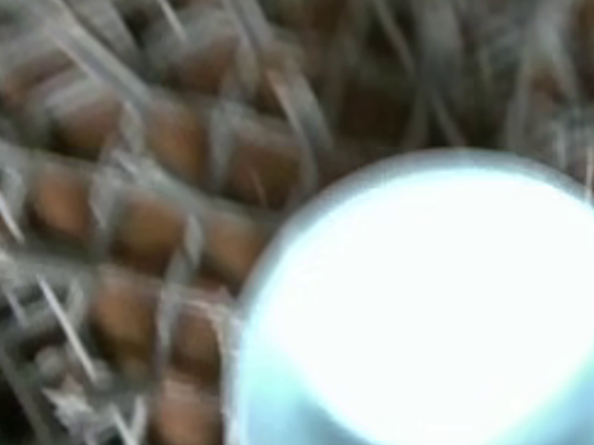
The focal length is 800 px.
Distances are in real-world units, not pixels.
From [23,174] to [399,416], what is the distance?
0.196m

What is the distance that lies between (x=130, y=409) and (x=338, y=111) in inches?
5.78

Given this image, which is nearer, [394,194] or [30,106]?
[394,194]

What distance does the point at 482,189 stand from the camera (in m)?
0.235

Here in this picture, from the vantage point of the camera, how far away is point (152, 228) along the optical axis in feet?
1.135

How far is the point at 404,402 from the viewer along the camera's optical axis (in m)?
0.241

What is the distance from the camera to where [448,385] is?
240mm

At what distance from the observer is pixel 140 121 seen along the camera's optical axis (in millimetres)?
348

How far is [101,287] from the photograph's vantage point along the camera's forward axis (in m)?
0.346

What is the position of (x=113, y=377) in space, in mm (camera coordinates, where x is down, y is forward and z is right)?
(63, 338, -71)

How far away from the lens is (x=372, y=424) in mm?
240

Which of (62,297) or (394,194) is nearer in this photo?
(394,194)

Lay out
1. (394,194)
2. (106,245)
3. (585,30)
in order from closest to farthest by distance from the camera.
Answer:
1. (394,194)
2. (585,30)
3. (106,245)

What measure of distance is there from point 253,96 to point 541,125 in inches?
4.70

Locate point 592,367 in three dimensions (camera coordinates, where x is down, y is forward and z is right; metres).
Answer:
(0.043, 0.222, 0.087)

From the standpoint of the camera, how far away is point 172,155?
0.346 metres

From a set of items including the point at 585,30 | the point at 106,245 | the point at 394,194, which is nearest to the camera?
the point at 394,194

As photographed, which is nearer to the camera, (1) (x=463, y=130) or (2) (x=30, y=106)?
(1) (x=463, y=130)

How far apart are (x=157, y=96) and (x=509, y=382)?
0.192 meters

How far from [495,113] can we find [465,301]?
0.364 ft

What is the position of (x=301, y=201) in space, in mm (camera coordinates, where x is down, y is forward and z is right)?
(-8, 332, 3)

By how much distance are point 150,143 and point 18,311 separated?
0.086 m

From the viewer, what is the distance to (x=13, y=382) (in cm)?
33.9
